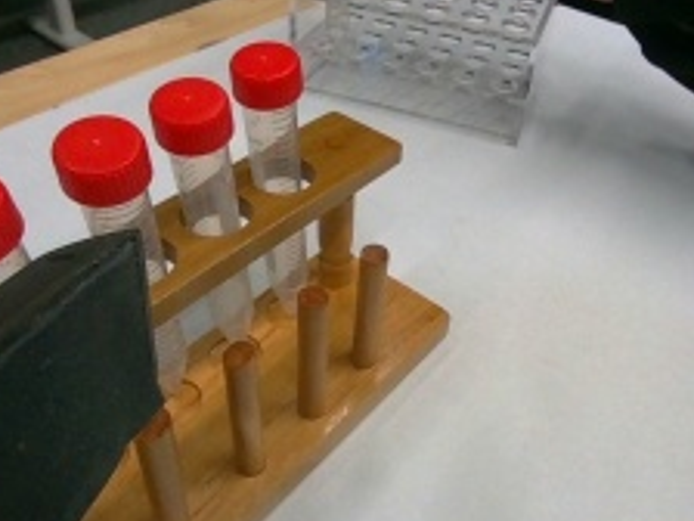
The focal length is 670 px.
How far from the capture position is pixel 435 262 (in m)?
0.332

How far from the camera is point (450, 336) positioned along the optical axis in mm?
296

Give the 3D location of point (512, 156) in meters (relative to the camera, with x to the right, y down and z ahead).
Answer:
(0.102, -0.064, 0.403)

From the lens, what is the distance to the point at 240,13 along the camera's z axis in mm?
587

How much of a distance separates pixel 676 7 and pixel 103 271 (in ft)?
1.124

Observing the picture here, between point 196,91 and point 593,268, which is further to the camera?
point 593,268

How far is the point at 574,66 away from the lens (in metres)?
0.497

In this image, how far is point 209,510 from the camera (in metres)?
0.220

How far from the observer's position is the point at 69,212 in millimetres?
350

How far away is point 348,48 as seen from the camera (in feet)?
1.370

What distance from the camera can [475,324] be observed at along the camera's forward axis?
11.85 inches

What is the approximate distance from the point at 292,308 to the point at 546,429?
0.112m

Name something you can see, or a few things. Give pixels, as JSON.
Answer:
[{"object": "clear rack", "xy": [438, 38]}]

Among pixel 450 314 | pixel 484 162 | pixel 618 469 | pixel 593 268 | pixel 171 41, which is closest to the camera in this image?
pixel 618 469

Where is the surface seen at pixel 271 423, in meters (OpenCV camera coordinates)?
(-0.026, 0.057, 0.244)

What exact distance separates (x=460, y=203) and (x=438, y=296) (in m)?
0.074

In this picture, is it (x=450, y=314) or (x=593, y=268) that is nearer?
(x=450, y=314)

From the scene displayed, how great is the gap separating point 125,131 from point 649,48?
302 millimetres
